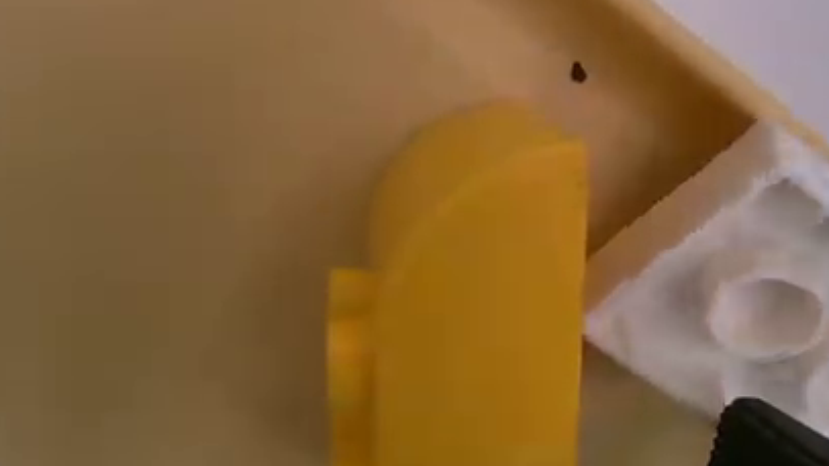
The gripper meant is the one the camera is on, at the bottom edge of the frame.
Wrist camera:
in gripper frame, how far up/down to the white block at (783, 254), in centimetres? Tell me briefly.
It's 2.3 cm up in the gripper's frame.
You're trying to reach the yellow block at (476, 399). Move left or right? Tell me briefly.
Right!
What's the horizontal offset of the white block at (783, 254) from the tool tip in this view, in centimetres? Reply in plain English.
4.9 cm to the right to line up with the white block at (783, 254).
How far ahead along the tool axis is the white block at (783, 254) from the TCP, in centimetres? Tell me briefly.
Around 0.7 cm to go.
